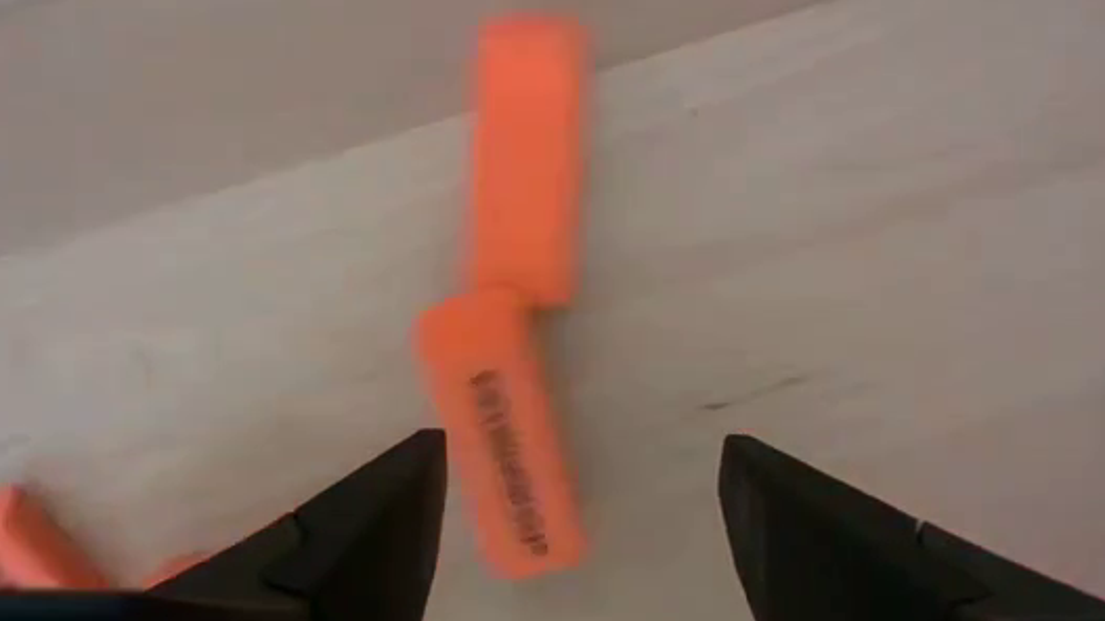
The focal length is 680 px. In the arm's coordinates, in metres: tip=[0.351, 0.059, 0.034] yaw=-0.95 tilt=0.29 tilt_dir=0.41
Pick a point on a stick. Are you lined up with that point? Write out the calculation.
Stick: pixel (506, 458)
Going straight down, the gripper lands at: (562, 431)
Offset right in the image ≈ -0.011 m
Offset up in the image ≈ -0.005 m
Image right, in the arm's axes = (cos(yaw), sin(yaw)) = (cos(-0.95), sin(-0.95)) = (0.582, -0.813)
Image up, in the arm's axes = (-sin(yaw), cos(yaw)) = (0.813, 0.582)
Move = offset right * image right + offset up * image up = -0.011 * (0.582, -0.813) + (-0.005) * (0.813, 0.582) = (-0.010, 0.006) m
New position = tip + move = (0.351, 0.059) + (-0.010, 0.006) = (0.341, 0.065) m
Length of the move = sqrt((-0.010)^2 + 0.006^2) = 0.012 m
Lined up (within 0.02 m)? 0.012 < 0.02, so yes
